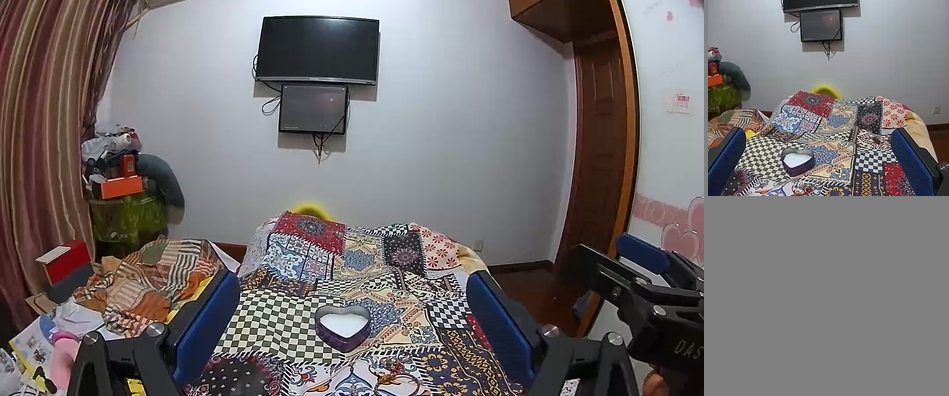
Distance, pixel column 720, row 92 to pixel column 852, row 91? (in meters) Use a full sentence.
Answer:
The vector from pixel column 720, row 92 to pixel column 852, row 91 has a length of 1.38 meters.
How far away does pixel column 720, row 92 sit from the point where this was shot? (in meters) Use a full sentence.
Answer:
In this image, the depth of pixel column 720, row 92 is roughly 1.56 meters.
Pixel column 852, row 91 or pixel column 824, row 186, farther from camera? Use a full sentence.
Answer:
Of the two, pixel column 852, row 91 and pixel column 824, row 186, the farther is pixel column 852, row 91.
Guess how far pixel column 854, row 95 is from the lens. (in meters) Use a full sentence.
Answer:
Pixel column 854, row 95 lies at roughly 1.73 meters from the camera.
